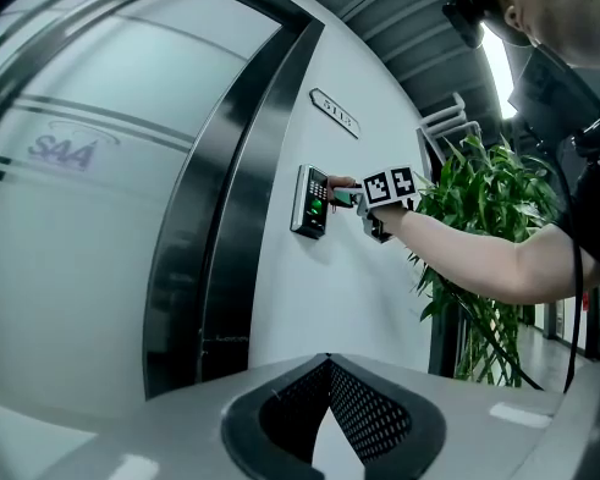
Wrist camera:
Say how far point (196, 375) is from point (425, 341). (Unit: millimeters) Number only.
1065
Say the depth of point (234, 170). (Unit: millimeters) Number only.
353
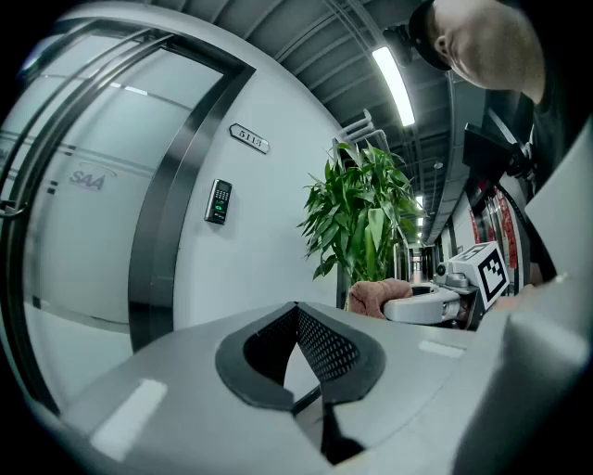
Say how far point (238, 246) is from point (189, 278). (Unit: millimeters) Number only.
241
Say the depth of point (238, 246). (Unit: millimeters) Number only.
594
